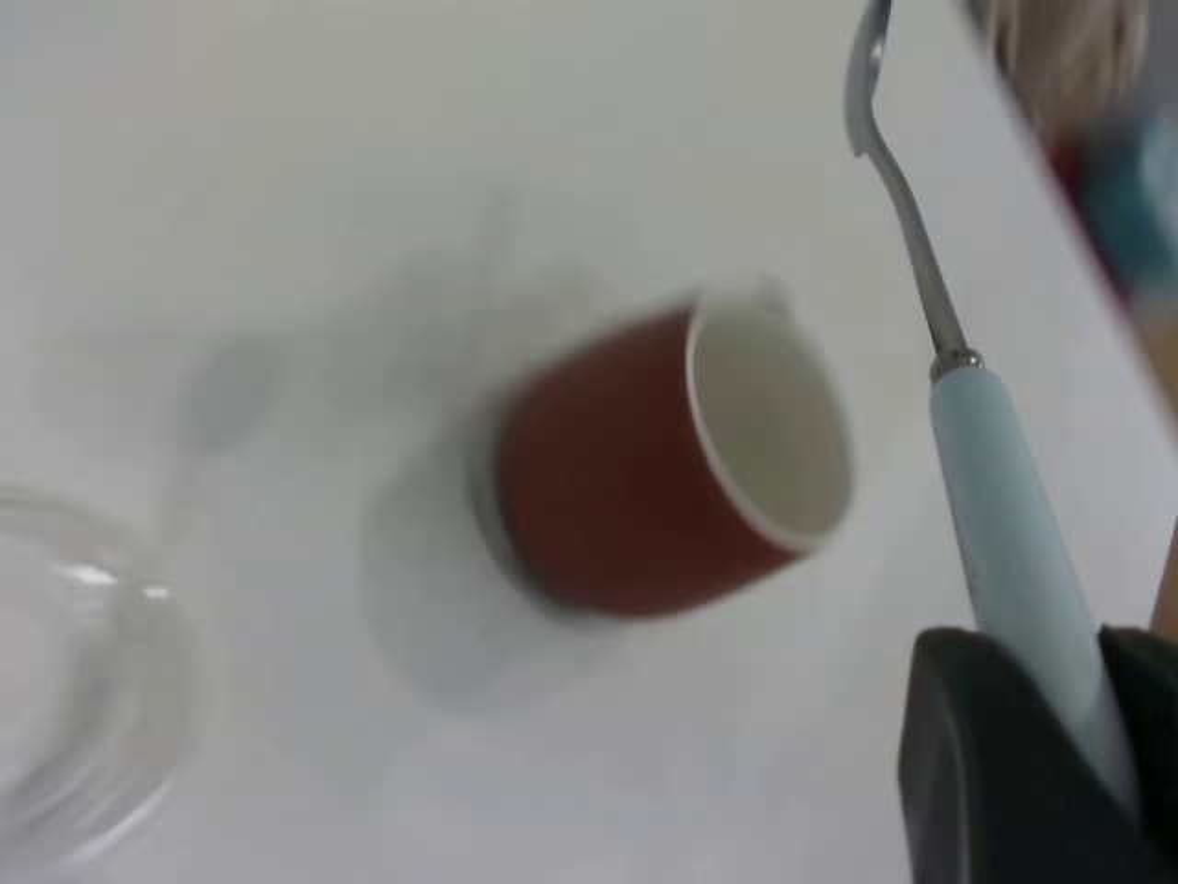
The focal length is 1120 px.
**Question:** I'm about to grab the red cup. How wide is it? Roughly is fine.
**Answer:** 5 inches

